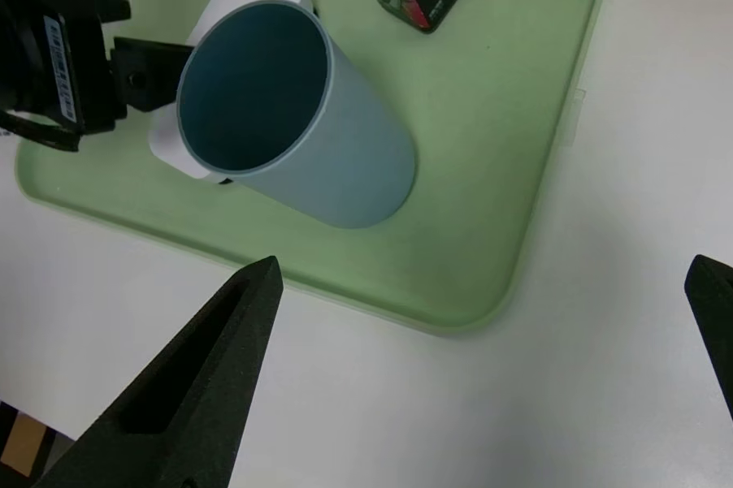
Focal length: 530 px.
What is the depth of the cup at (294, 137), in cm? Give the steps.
Real span ≈ 11.2 cm
Edges: (209, 31), (366, 226)
Span in the image = sqrt((366 - 209)^2 + (226 - 31)^2) = 250 px
Distance from the camera = focal length * real span / span in the image = 530 * 11.2 / 250 = 23.7 cm
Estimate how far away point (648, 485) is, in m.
0.237
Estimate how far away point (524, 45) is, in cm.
28.1
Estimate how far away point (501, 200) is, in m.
0.274
